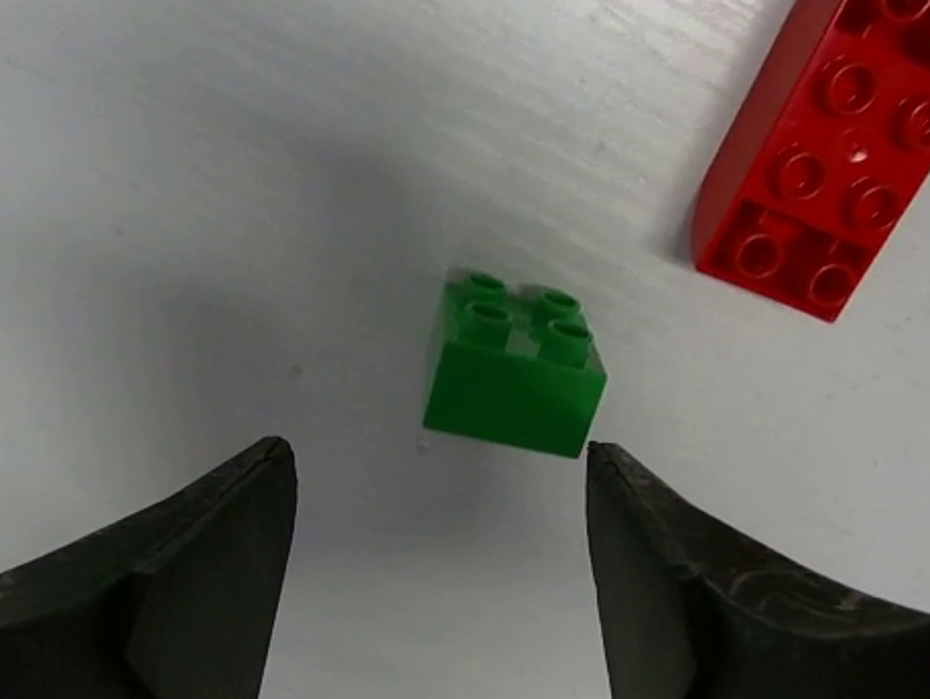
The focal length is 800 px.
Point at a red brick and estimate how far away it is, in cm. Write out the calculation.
Location: (859, 120)
Opposite edges: (760, 69), (927, 174)
Size in pixels = √((927 - 760)² + (174 - 69)²) = 197 px
Actual size ≈ 3.6 cm
Distance from the camera = focal length × actual size / size in pixels = 800 × 3.6 / 197 = 14.6 cm
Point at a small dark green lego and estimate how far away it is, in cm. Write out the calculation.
Location: (518, 362)
Opposite edges: (435, 347), (606, 383)
Size in pixels = √((606 - 435)² + (383 - 347)²) = 175 px
Actual size ≈ 3.3 cm
Distance from the camera = focal length × actual size / size in pixels = 800 × 3.3 / 175 = 15.1 cm
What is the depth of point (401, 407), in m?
0.186
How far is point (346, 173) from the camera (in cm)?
16.2
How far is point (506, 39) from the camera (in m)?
0.151
